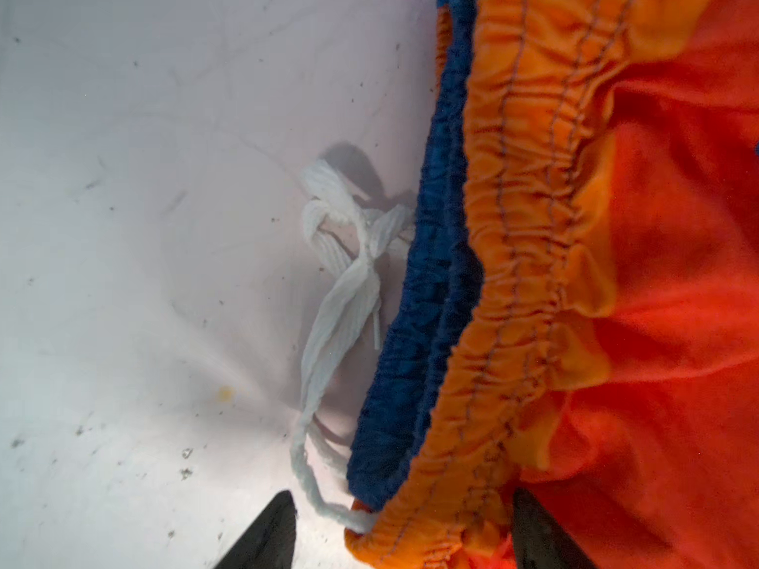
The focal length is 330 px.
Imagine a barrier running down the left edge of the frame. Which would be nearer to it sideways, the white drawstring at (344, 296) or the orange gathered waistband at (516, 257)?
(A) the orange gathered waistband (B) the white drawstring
(B)
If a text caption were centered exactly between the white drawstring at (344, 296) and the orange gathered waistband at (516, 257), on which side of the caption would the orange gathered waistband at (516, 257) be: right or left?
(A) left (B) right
(B)
